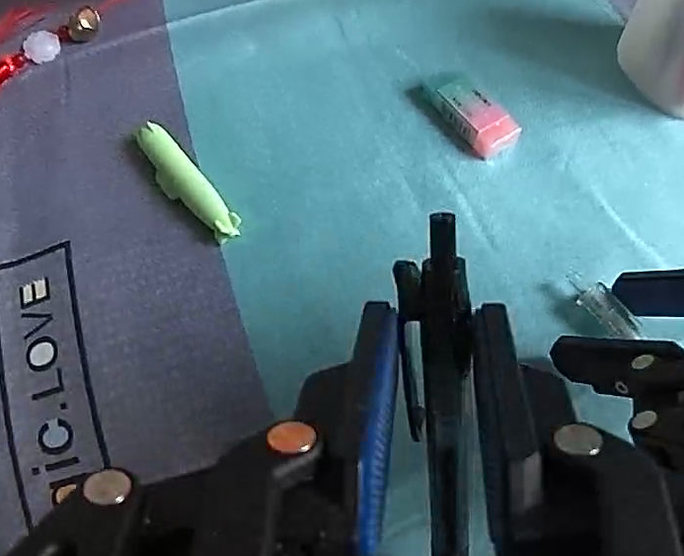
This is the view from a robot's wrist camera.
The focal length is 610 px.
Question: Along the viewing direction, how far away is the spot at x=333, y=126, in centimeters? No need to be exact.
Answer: 26 cm

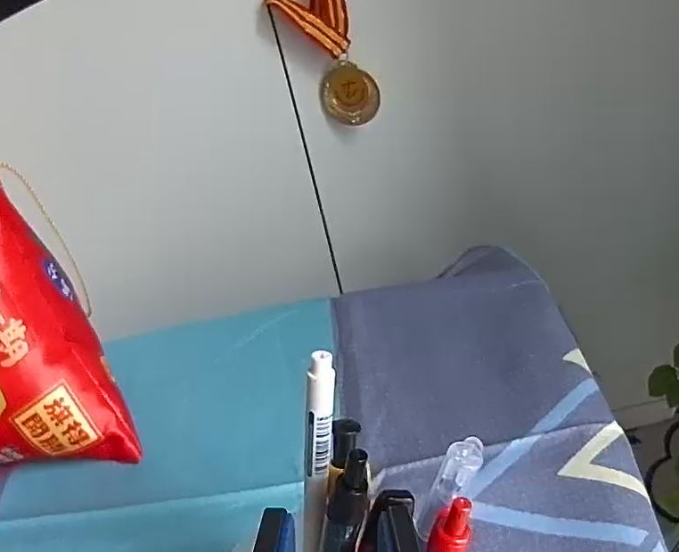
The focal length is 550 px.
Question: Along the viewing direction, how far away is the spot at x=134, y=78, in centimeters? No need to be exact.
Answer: 52 cm

